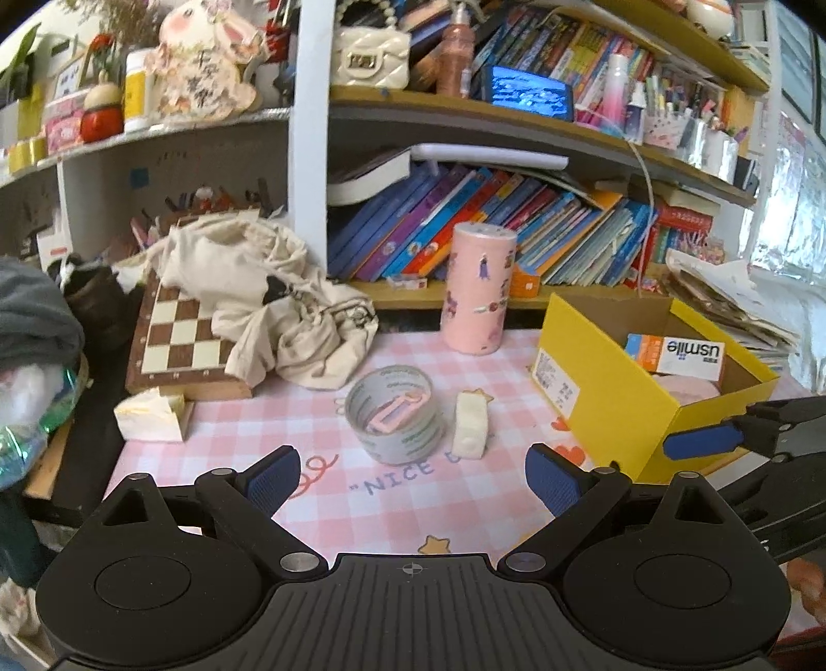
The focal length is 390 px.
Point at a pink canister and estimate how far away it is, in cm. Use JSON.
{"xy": [483, 252], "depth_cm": 44.8}
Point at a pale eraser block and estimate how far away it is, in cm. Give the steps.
Position in the image: (471, 406)
Edge pixels: (468, 458), (474, 392)
Apparent size = √((474 - 468)² + (458 - 392)²) = 66 px
True size ≈ 6.5 cm
Depth = focal length × true size / apparent size = 390 × 6.5 / 66 = 38.4 cm
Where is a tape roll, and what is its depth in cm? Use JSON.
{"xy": [417, 436], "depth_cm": 32.2}
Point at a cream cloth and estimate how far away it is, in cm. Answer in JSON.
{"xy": [314, 334], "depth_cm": 42.2}
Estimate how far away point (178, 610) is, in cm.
4.1
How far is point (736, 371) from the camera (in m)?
0.374
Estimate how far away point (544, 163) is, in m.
0.464
